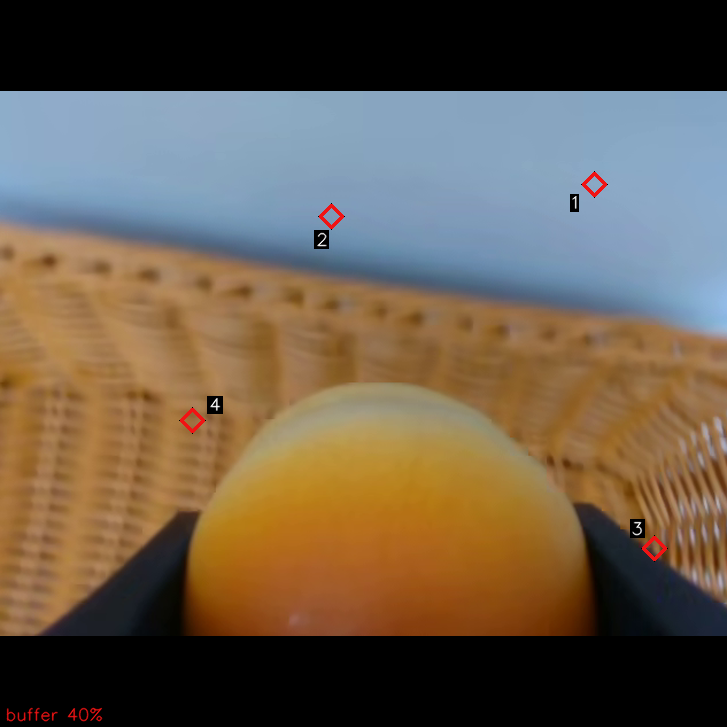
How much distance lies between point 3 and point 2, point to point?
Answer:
Around 14.5 centimetres.
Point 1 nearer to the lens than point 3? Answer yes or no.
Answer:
no
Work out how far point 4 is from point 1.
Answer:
15.0 centimetres or so.
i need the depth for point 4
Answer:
23.9 centimetres from the camera.
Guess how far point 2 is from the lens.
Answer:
About 22.1 centimetres.
